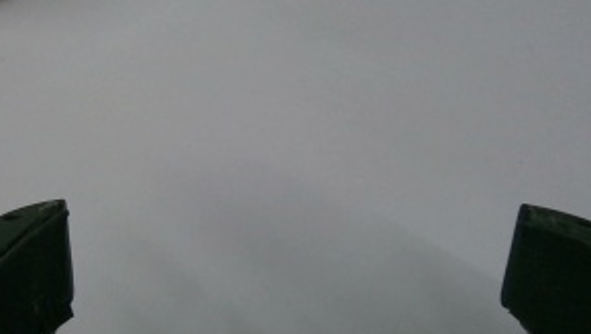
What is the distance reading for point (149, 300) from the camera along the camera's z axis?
139 mm

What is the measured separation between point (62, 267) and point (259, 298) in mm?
75

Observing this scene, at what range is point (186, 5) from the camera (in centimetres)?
27.3

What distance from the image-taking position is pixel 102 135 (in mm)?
192

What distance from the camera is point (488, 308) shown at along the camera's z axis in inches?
5.52

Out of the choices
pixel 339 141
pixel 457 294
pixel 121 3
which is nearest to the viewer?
pixel 457 294

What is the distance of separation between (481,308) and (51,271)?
122 millimetres

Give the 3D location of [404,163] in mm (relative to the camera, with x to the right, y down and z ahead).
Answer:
(42, -1, 181)

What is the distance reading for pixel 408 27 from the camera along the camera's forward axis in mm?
250

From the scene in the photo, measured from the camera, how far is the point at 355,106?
0.671 feet

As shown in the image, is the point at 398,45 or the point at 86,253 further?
the point at 398,45

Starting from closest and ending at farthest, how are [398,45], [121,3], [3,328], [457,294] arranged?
1. [3,328]
2. [457,294]
3. [398,45]
4. [121,3]

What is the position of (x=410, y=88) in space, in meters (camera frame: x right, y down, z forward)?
(0.052, -0.036, 0.213)

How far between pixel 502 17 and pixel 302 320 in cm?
20.5

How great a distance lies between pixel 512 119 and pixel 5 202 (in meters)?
0.213

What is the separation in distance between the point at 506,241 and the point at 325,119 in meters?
0.085

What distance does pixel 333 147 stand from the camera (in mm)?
187

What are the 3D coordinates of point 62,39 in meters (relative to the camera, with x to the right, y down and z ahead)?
(-0.137, -0.075, 0.248)

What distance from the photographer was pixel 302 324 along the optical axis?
0.135 metres

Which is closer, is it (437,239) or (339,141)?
(437,239)

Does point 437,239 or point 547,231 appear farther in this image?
point 437,239

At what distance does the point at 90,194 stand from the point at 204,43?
11.2 cm

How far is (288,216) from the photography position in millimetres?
163
